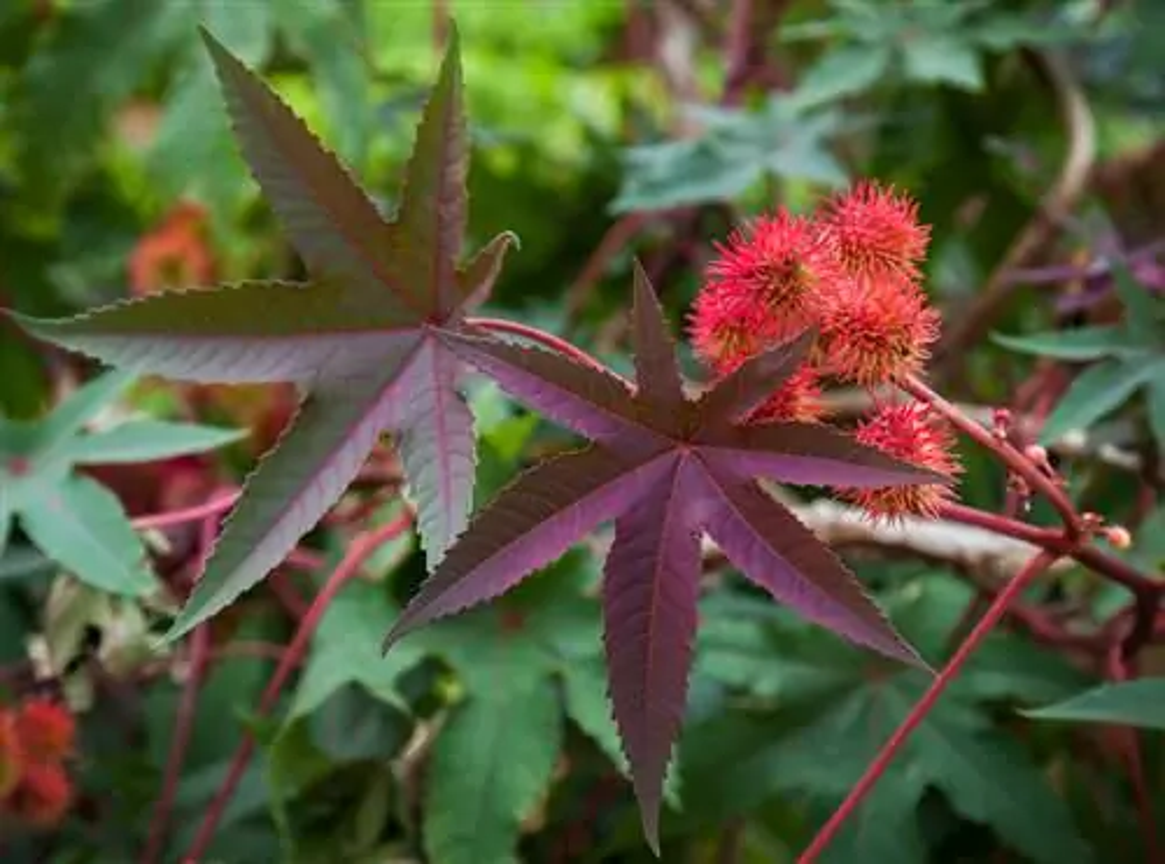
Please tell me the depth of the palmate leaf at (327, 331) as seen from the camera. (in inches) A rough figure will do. It's 20in away.
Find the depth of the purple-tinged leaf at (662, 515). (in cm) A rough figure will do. Maybe 48cm.
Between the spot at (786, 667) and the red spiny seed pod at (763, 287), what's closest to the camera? The red spiny seed pod at (763, 287), it seems.
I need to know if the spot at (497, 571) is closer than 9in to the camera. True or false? False.
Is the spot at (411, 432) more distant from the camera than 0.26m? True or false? True.
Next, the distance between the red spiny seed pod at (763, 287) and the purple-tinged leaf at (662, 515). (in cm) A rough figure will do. ~5cm
